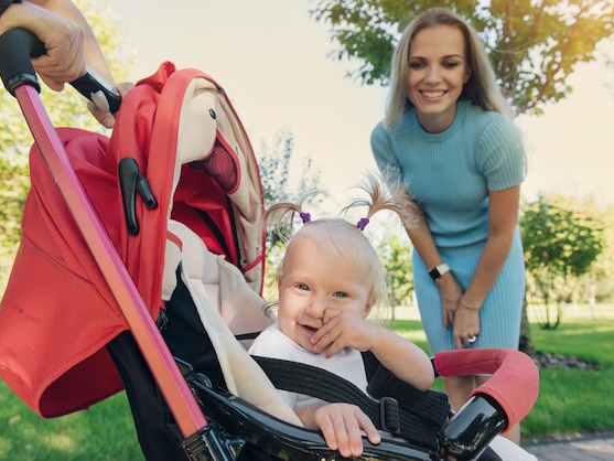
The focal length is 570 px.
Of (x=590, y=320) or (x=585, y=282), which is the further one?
(x=585, y=282)

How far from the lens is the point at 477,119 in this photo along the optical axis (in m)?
2.47

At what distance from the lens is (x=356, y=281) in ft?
5.51

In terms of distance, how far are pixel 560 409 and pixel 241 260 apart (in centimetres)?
391

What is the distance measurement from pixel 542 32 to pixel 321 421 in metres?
6.03

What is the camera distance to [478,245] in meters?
2.61

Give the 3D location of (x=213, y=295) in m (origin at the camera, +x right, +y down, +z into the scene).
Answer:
(-0.30, 0.21, 1.83)

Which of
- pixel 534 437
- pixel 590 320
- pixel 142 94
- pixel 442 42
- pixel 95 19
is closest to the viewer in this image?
pixel 142 94

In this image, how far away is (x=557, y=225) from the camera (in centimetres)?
999

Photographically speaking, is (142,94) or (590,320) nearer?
(142,94)

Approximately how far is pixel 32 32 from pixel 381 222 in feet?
4.20

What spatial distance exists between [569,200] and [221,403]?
19108 millimetres

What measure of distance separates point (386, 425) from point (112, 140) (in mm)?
1003

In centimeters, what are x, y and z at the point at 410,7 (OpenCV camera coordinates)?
(112, -241, 617)

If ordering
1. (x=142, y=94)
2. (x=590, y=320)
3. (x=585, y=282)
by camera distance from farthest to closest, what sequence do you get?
(x=585, y=282) > (x=590, y=320) > (x=142, y=94)

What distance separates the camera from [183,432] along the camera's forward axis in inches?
45.7

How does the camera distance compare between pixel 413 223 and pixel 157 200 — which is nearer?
pixel 157 200

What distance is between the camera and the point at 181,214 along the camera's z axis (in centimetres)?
191

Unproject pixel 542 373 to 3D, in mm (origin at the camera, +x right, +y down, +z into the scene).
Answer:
(2624, 1588, 6348)

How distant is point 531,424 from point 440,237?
259 centimetres

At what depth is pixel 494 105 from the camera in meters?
2.55

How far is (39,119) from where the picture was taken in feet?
4.49

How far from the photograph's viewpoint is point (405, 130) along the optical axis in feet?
8.63
